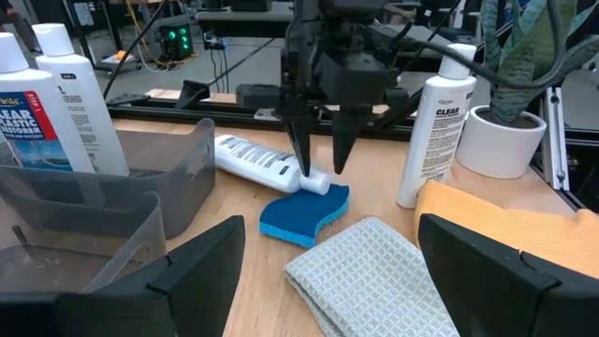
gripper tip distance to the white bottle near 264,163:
26.4 cm
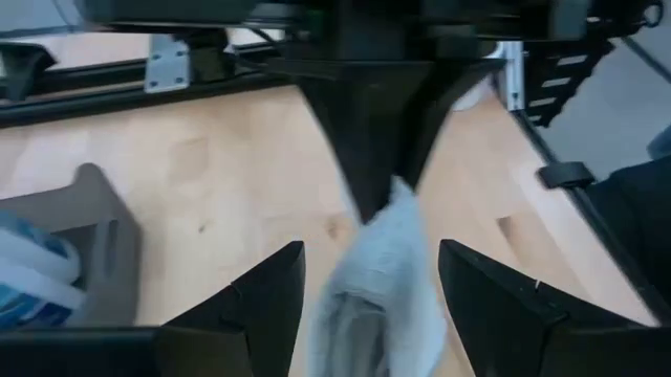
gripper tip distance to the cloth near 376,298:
2.2 cm
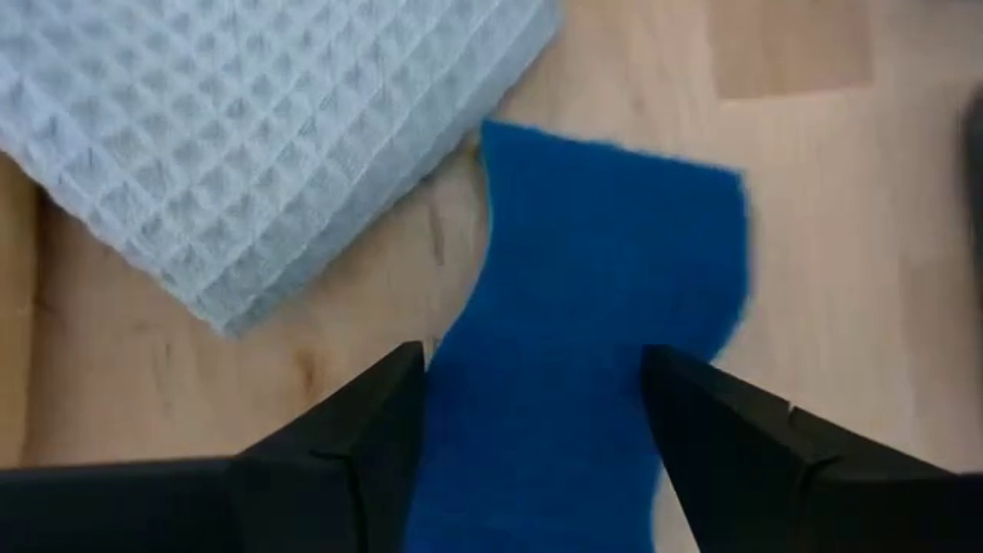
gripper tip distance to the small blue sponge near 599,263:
2.7 cm
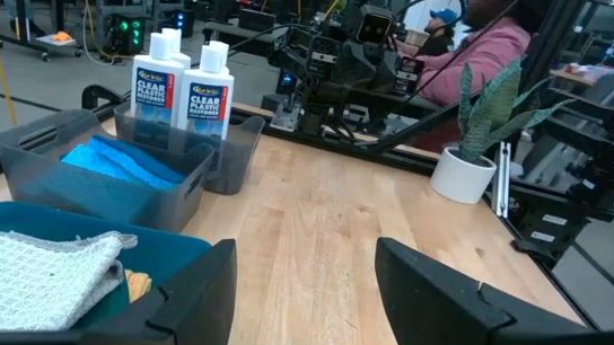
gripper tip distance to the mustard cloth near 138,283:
19.9 cm
